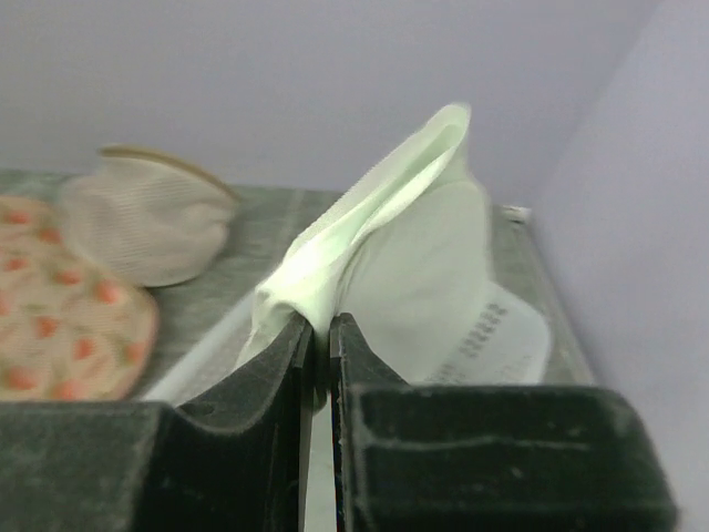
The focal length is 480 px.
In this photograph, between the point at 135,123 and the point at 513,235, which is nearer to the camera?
the point at 135,123

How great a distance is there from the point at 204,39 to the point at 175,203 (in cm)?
19.5

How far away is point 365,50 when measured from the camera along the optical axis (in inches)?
22.42

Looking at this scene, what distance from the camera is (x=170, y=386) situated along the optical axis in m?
0.373

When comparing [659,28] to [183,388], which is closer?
[183,388]

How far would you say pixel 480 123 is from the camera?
0.668 metres

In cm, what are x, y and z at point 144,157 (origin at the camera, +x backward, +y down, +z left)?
(-48.7, -11.1, 21.6)

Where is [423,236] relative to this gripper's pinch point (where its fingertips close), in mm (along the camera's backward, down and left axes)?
(-11, -28, -32)

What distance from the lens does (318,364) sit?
117 millimetres

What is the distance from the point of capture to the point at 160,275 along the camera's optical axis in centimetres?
52.2

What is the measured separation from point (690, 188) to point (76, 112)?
71.3 cm

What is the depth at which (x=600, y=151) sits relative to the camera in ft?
2.113

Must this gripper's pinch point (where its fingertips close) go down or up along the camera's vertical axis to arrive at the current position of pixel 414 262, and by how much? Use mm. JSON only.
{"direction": "up", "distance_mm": 19}

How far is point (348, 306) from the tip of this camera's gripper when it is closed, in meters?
0.010

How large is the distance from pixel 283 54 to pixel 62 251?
33.2 centimetres

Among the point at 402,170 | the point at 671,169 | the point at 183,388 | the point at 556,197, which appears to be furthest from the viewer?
the point at 556,197

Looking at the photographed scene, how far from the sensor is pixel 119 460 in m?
0.031

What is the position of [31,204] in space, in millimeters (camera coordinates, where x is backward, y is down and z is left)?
(-545, -72, 376)

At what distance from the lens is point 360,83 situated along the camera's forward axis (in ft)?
1.976

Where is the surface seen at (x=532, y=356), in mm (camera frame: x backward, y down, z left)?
(-474, 88, -174)

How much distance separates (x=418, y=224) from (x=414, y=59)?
0.494 m

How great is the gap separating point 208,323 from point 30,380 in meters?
0.176

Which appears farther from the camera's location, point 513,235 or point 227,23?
point 513,235

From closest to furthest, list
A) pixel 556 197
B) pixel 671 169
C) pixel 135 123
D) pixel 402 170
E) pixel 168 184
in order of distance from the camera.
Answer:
pixel 402 170 → pixel 168 184 → pixel 671 169 → pixel 135 123 → pixel 556 197

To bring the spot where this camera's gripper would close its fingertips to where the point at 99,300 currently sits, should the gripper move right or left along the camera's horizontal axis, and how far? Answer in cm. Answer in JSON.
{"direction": "left", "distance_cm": 24.2}

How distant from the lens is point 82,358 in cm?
43.6

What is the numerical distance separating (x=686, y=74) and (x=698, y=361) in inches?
12.04
